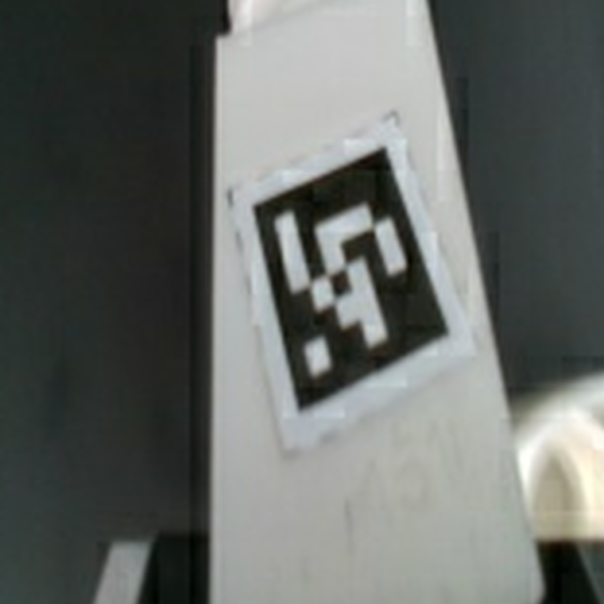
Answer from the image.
Operator: Looking at this photo, what's the depth of the surface at (594, 83)? Report lengths in mm. Number only.
Robot: 194
Operator: Which has the larger distance to the camera, the surface at (102, 83) or the surface at (582, 559)?
Robot: surface at (102, 83)
Operator: Quick check: how far is the surface at (559, 555) from the surface at (590, 94)? Report lengths in mm. Number only.
Robot: 140
Operator: Which one is less deep in the scene, the surface at (590, 94) or the surface at (559, 555)?
Robot: surface at (559, 555)
Operator: Along the viewing direction, how far away is the surface at (83, 160)? Report lengths in mm. Number only.
Robot: 190
